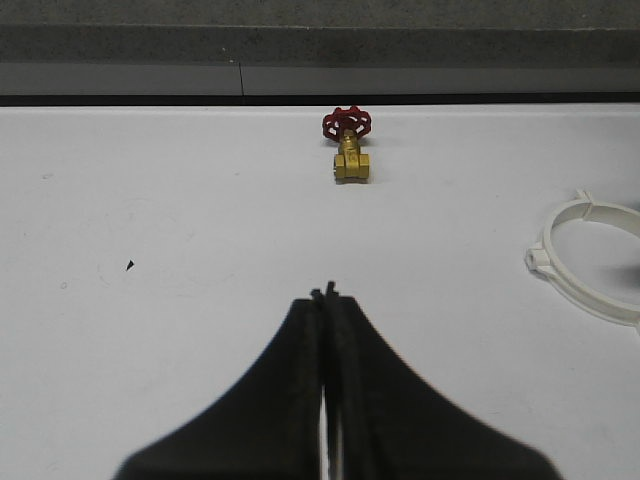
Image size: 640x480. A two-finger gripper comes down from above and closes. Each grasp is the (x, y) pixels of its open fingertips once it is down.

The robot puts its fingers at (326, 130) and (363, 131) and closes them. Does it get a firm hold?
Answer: No

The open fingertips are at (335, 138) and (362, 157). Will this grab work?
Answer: No

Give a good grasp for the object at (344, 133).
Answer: [[328, 147], [369, 150]]

